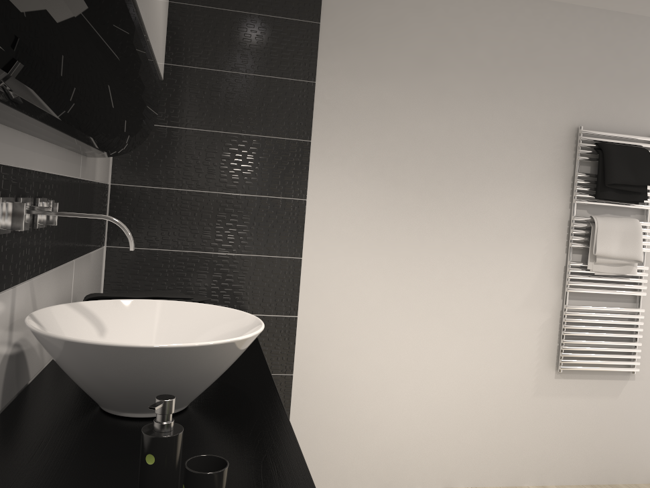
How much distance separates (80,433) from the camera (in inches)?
50.4

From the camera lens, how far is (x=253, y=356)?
6.67 feet

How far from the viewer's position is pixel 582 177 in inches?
123

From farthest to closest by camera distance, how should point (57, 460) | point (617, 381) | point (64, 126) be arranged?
point (617, 381), point (64, 126), point (57, 460)

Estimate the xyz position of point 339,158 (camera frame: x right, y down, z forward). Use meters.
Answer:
(0.07, -0.41, 2.85)

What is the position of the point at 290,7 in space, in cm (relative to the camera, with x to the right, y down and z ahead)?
(-16, -111, 275)

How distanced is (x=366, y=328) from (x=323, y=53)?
1.34m

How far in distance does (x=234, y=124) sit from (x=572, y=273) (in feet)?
6.26

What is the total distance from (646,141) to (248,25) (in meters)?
2.18

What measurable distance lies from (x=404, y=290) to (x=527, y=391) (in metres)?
0.87

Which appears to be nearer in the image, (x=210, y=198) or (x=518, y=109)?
(x=210, y=198)

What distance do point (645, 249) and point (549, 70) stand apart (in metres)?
1.08

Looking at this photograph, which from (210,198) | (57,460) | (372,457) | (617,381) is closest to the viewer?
(57,460)

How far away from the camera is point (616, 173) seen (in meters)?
2.99

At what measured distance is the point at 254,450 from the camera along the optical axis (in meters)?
1.26

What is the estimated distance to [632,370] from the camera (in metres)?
3.20

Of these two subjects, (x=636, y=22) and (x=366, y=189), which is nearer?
(x=366, y=189)

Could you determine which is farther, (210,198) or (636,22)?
(636,22)

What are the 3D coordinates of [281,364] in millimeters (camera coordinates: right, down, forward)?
(-206, 573, 2858)

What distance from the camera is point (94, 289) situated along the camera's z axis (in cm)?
247

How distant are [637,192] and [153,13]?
8.61ft

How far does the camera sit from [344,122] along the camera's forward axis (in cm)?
284

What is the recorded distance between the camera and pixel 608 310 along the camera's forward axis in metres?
3.15
